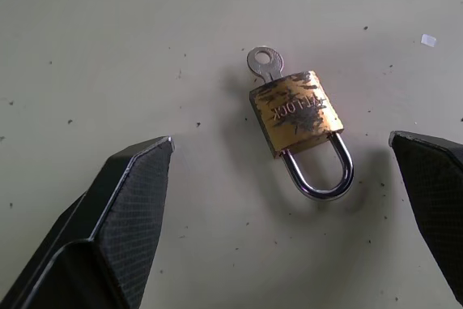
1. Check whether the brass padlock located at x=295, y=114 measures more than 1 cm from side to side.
yes
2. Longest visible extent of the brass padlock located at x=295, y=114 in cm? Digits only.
5.9
